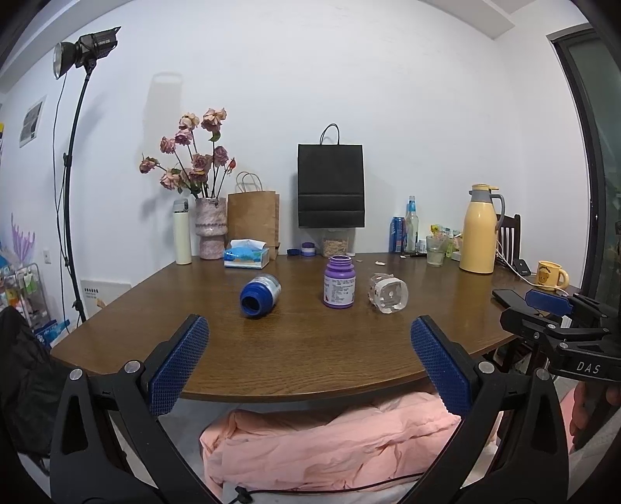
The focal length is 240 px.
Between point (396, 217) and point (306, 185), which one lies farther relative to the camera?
point (396, 217)

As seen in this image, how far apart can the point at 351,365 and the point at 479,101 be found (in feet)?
5.45

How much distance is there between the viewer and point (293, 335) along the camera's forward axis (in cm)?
36.1

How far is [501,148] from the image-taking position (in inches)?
42.59

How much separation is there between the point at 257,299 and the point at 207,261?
0.54 meters

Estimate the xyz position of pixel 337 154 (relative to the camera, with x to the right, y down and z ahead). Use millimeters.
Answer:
(106, -352, 853)

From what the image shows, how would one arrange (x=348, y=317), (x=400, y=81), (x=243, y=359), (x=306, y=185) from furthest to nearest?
(x=400, y=81) → (x=306, y=185) → (x=348, y=317) → (x=243, y=359)

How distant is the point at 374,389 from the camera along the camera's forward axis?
0.803ft

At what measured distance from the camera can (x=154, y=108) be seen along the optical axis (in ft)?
2.69

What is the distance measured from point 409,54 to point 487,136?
2.241ft

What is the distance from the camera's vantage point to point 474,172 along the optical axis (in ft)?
3.54

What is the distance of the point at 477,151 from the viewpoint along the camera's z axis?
106.0 cm

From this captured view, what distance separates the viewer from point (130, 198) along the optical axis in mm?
880

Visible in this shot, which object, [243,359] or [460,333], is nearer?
[243,359]

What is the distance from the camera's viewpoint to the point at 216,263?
821 millimetres

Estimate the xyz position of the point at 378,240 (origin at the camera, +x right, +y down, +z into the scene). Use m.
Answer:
(0.320, -0.030, 1.069)

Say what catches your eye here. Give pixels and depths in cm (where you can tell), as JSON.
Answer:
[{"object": "clear glass cup", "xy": [388, 292]}, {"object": "blue bottle", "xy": [259, 296], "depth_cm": 40.4}, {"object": "flower vase", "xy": [211, 229], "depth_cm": 84.7}, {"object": "upright purple bottle", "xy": [339, 282], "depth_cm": 45.7}, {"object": "brown wooden table", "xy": [310, 360], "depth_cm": 29.7}]

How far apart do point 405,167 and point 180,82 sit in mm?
1165
